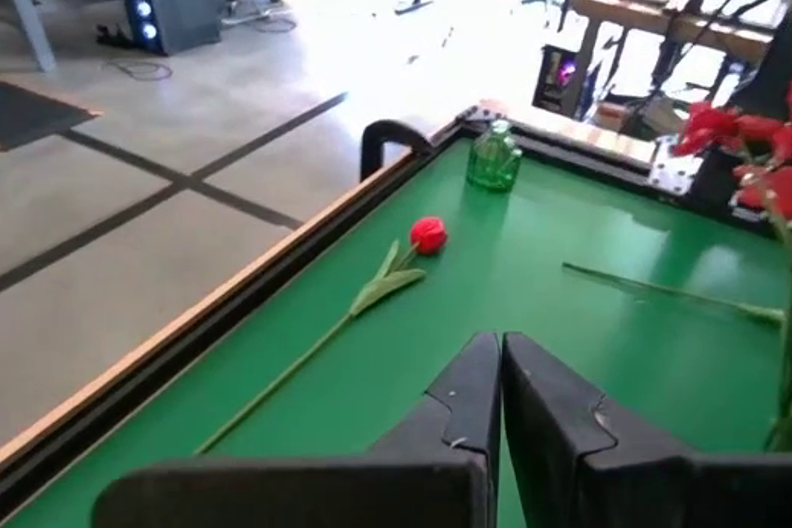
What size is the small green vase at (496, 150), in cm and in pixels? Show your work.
True span ≈ 9.2 cm
Endpoints: (486, 190), (504, 119)
Span in pixels = √((504 − 486)² + (190 − 119)²) = 73 px
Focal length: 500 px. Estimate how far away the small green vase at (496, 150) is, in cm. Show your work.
Depth = focal length × true span / span in pixels = 500 × 9.2 / 73 = 63.0 cm
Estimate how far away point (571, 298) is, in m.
0.507
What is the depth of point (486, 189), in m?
0.646
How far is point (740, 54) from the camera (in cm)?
161.6
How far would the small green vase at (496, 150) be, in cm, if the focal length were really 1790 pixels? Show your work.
Depth = focal length × true span / span in pixels = 1790 × 9.2 / 73 = 225.6 cm
